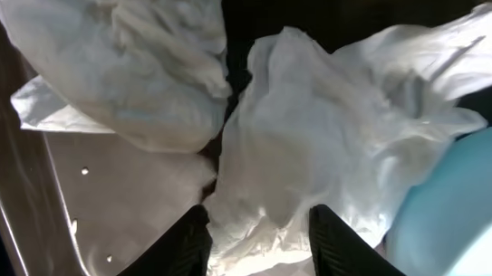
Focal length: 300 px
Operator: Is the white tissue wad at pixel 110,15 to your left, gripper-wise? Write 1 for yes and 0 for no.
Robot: 1
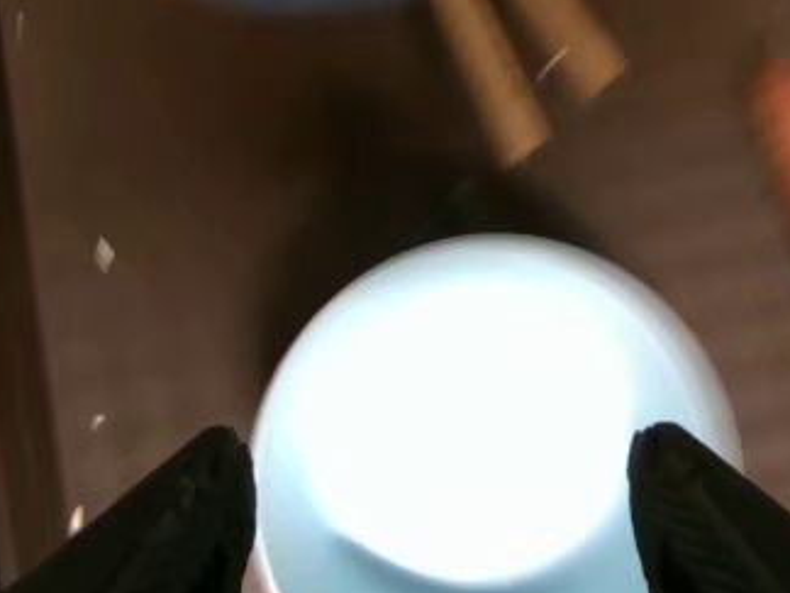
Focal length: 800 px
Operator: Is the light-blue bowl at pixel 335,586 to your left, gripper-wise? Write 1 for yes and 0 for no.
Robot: 1
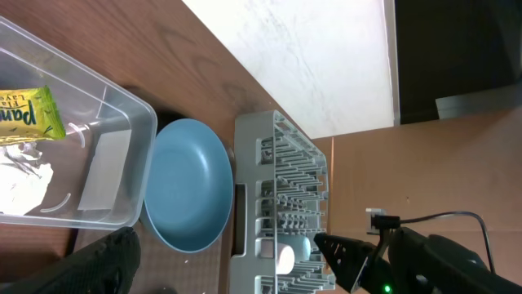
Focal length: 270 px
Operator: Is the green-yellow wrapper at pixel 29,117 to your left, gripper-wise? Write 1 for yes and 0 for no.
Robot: 1
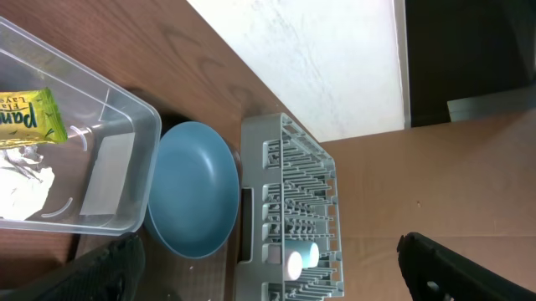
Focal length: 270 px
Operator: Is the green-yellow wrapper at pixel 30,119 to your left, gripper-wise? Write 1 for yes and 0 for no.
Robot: 1
